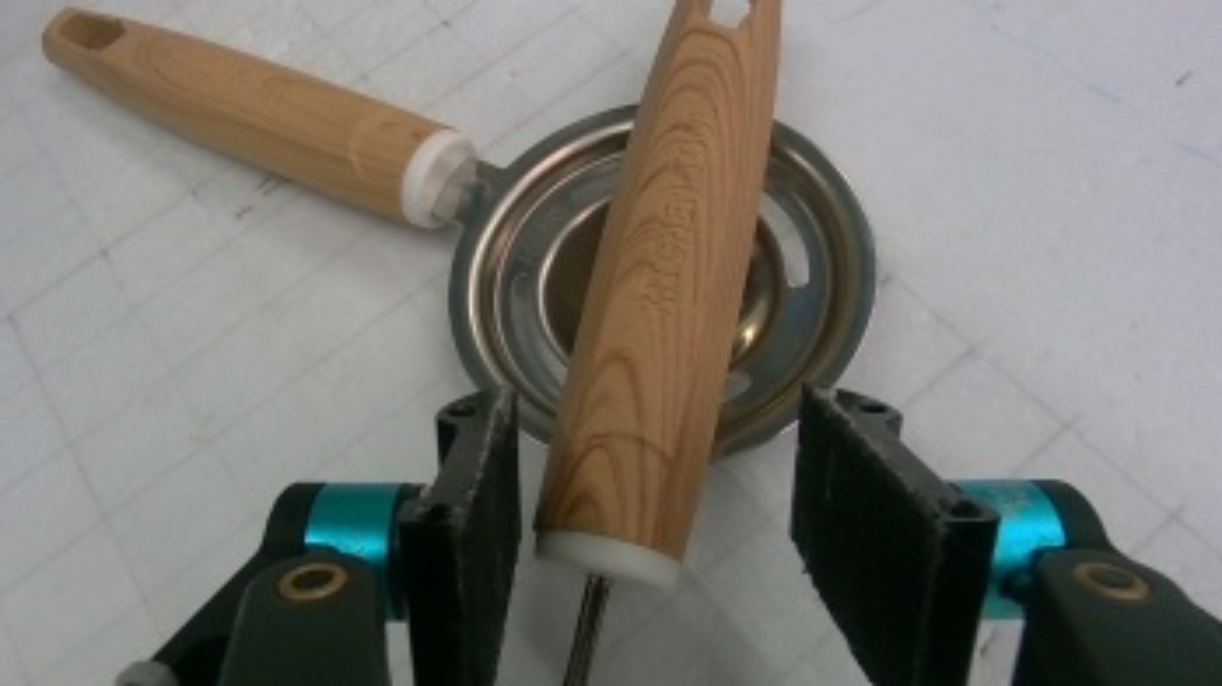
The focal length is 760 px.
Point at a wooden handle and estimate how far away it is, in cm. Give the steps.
Position in the image: (649, 358)
Endpoints: (598, 267), (741, 299)
Apparent span = √((741 − 598)² + (299 − 267)²) = 147 px
Real span ≈ 2.1 cm
Distance from the camera = focal length × real span ÷ apparent span = 760 × 2.1 ÷ 147 = 10.9 cm
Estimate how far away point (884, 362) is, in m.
0.13
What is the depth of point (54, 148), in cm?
18.1
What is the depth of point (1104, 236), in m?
0.13
